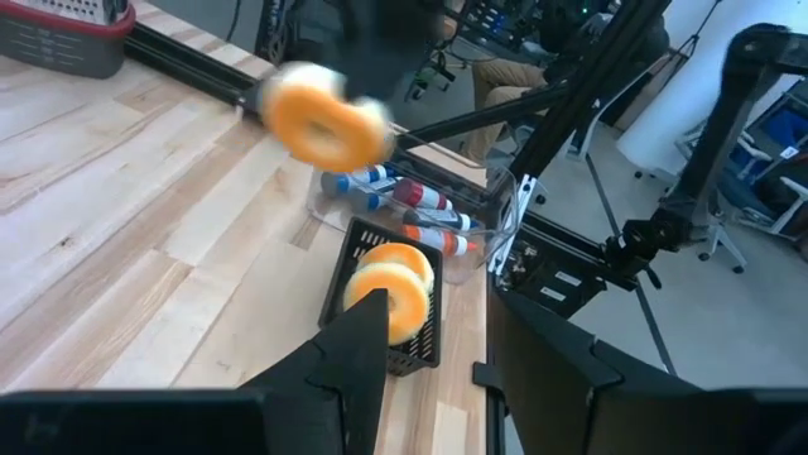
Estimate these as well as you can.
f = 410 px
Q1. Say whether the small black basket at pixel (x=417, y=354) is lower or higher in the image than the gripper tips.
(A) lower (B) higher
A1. (A)

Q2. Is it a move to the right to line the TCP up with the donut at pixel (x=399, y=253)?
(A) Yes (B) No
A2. (B)

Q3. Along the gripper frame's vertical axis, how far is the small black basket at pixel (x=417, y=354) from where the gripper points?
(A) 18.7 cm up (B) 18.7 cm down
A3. (B)

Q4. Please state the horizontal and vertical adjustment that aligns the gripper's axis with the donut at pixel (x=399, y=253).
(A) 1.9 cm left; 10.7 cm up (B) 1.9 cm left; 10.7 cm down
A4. (B)

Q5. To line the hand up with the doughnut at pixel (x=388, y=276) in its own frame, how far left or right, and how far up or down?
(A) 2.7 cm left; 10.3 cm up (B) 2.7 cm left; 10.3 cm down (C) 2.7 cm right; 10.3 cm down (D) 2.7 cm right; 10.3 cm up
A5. (B)

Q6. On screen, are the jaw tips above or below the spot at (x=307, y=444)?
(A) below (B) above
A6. (B)

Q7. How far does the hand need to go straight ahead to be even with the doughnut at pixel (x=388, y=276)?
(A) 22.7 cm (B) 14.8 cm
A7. (A)

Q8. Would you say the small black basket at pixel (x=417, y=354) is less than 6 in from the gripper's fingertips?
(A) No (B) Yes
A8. (A)

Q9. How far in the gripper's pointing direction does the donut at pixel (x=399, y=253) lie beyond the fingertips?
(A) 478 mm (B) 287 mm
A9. (B)

